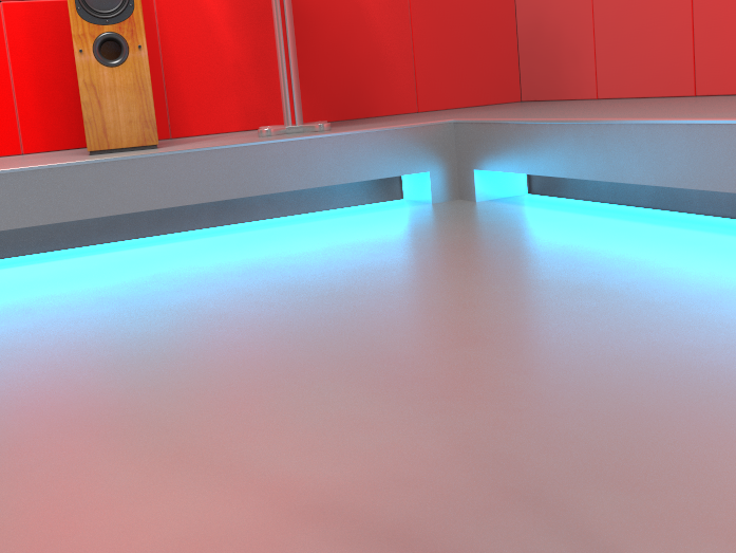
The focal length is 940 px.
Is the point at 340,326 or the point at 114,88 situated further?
the point at 114,88

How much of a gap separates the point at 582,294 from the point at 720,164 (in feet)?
1.84

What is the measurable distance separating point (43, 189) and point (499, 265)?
1.23 metres

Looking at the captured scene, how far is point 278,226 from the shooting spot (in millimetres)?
2718

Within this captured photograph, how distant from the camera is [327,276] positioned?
1.96 metres

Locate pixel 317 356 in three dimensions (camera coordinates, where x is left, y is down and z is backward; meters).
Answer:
(0.07, 0.12, -1.39)

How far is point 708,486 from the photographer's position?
2.85 ft

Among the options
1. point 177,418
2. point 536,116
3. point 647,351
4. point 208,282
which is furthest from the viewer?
point 536,116

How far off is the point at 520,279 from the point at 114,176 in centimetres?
123

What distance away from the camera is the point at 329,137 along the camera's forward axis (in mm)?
2730

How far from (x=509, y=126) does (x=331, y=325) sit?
126 centimetres

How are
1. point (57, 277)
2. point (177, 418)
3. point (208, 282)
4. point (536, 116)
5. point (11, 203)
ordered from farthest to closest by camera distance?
point (536, 116)
point (11, 203)
point (57, 277)
point (208, 282)
point (177, 418)

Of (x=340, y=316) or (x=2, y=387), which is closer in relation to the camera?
(x=2, y=387)

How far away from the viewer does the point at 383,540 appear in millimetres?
827

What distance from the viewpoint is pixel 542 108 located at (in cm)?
317

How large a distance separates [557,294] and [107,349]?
76 centimetres

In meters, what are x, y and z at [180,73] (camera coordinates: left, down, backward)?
(0.67, -0.72, -3.30)

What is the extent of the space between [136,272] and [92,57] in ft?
2.68

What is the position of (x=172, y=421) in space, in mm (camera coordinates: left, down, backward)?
(242, 179, -1175)

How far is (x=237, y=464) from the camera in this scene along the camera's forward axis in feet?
3.36

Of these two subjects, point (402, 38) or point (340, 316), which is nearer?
point (340, 316)

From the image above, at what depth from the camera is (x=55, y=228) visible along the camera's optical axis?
263 cm

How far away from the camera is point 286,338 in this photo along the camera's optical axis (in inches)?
59.3
